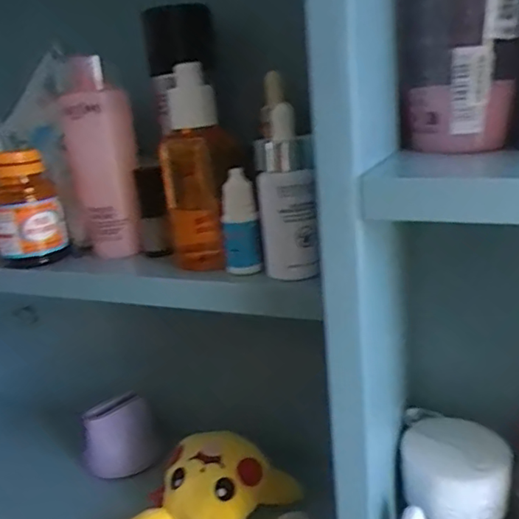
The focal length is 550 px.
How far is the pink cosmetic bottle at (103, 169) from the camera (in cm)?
35.6
